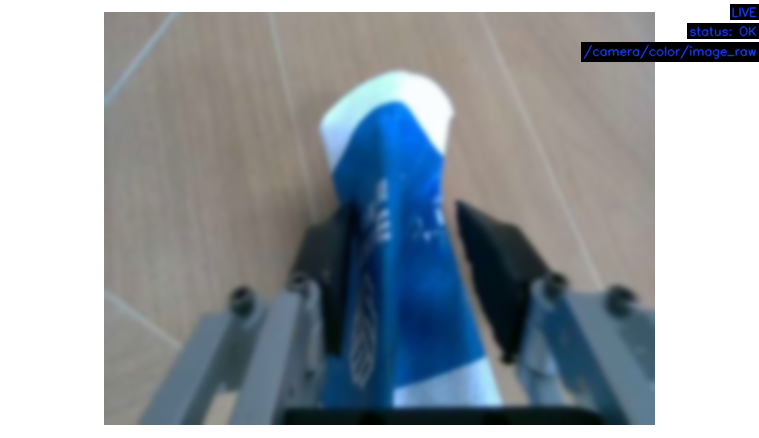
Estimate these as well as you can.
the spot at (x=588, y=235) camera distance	16.3 cm.
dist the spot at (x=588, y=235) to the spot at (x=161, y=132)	25.1 cm.
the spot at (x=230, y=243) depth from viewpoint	14.7 cm.
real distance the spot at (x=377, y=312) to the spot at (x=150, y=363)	11.5 cm.
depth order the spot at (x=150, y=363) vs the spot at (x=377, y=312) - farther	The spot at (x=150, y=363).
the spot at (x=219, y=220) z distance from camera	14.9 cm.
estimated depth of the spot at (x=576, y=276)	15.6 cm.
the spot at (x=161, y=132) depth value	15.8 cm.
